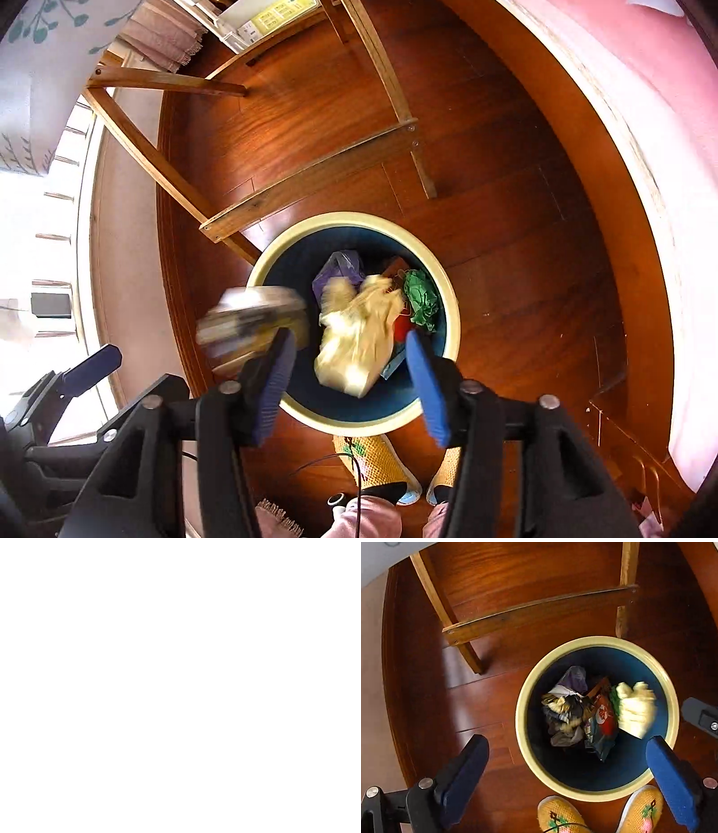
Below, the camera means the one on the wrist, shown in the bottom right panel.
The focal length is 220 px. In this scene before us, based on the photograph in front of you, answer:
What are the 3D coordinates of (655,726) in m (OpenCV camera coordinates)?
(0.191, 0.066, 0.317)

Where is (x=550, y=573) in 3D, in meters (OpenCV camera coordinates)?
(0.025, -0.335, 0.575)

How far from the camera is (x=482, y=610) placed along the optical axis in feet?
1.898

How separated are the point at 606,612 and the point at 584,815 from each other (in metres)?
0.561

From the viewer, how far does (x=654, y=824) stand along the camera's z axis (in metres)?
0.429

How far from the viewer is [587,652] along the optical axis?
0.335m

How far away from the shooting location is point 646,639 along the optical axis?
1.740 ft

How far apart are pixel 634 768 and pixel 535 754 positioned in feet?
0.540

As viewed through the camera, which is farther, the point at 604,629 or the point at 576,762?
the point at 604,629

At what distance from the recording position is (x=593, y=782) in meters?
0.318

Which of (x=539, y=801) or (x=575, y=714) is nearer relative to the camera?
(x=575, y=714)

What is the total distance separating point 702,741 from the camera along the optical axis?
49.9 centimetres

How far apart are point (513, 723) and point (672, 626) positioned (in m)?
0.530

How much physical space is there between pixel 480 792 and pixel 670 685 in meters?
0.555

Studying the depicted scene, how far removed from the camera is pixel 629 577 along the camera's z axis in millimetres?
370

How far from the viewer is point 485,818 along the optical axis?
54.8 centimetres

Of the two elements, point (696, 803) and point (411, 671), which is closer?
point (696, 803)

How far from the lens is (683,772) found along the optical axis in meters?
0.073

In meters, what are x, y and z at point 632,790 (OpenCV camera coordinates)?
(0.131, 0.152, 0.267)

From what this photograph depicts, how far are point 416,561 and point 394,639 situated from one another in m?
0.405

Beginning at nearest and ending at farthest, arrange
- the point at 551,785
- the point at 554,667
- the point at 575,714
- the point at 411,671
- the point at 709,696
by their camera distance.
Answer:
the point at 551,785 < the point at 554,667 < the point at 575,714 < the point at 709,696 < the point at 411,671

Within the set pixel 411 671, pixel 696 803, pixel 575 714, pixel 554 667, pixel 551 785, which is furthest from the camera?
pixel 411 671
